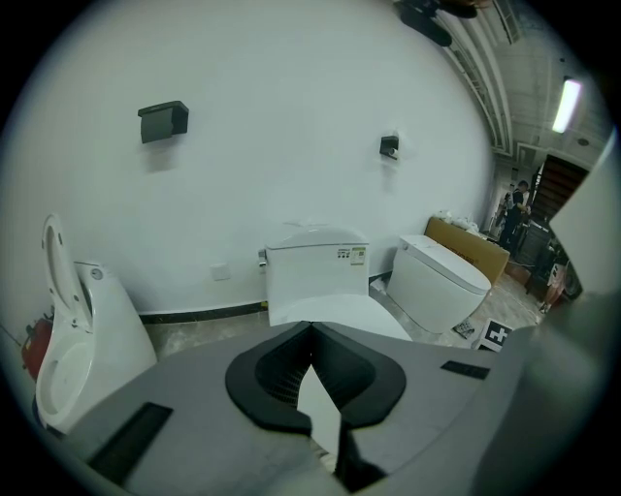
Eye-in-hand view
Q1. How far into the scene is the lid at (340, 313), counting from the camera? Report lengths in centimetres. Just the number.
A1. 41.6

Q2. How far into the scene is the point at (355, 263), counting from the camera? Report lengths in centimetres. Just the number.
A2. 54.6

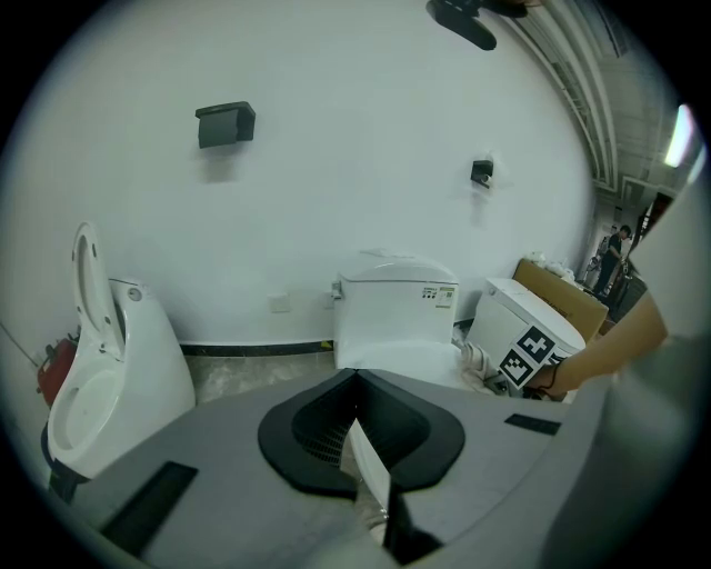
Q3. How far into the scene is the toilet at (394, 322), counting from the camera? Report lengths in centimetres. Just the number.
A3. 50.3

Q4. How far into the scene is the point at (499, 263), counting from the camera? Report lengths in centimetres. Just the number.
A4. 105.8

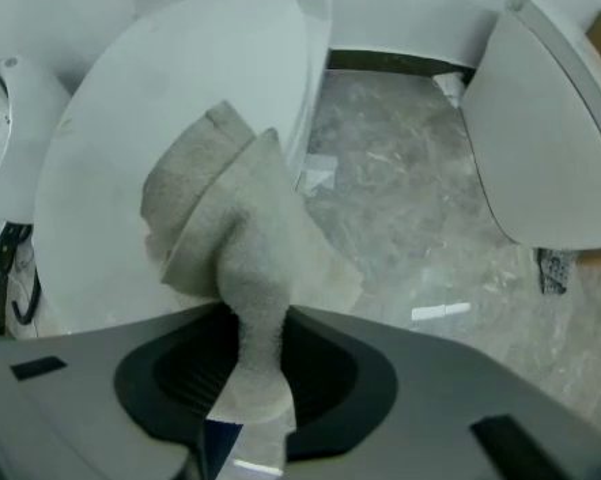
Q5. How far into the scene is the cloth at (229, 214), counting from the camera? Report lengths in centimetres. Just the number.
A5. 8.9

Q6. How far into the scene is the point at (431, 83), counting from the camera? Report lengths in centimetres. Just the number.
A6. 68.7

